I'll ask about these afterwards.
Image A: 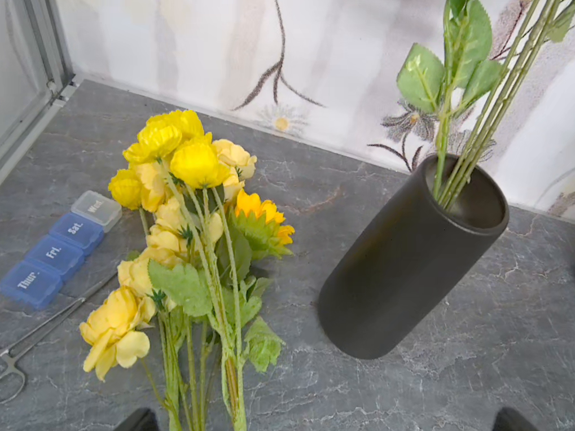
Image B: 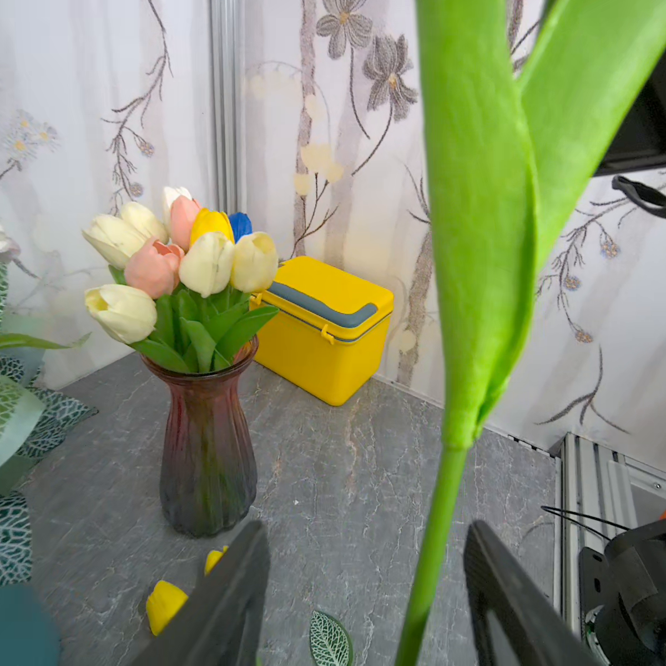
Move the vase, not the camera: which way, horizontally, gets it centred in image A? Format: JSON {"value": "left"}
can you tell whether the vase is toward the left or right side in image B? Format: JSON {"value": "left"}
